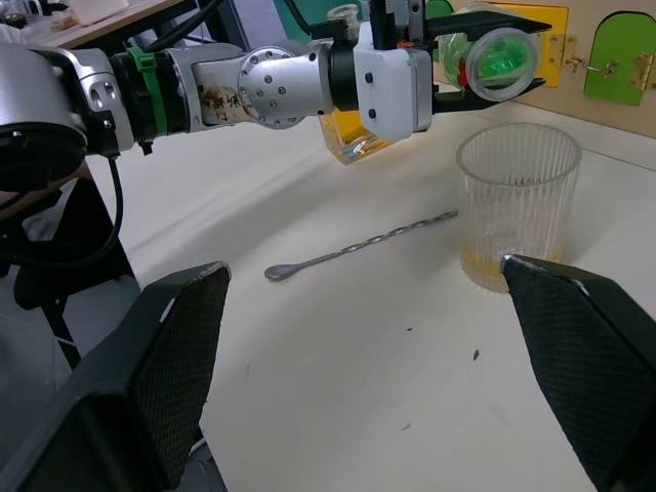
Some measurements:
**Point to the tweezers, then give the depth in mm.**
not in the image

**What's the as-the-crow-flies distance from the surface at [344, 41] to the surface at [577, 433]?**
261 mm

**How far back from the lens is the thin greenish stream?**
no thin greenish stream in this image

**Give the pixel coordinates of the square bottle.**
[354, 141]

